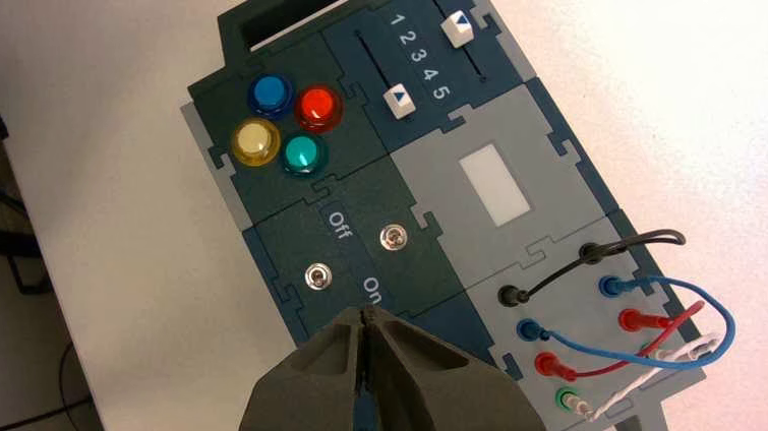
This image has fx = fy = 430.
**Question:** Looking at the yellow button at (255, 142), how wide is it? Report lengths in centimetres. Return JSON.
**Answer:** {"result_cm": 3.2}

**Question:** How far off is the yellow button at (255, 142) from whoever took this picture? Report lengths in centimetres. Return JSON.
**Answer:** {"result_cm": 27.8}

